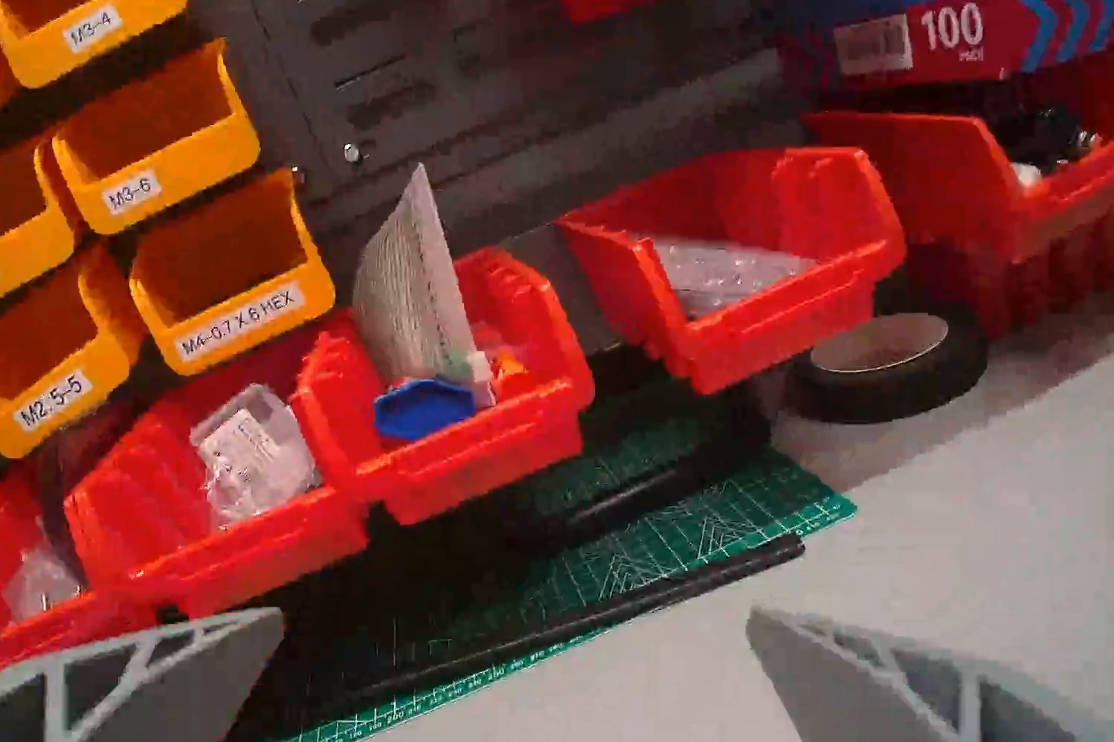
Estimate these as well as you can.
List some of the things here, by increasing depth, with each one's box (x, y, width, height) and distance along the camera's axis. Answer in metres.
red plastic bin: [292, 249, 301, 275]; 0.276 m
red plastic bin: [65, 327, 305, 292]; 0.284 m
red plastic bin: [558, 149, 348, 245]; 0.298 m
yellow plastic bin: [52, 40, 208, 195]; 0.375 m
yellow plastic bin: [130, 170, 205, 205]; 0.408 m

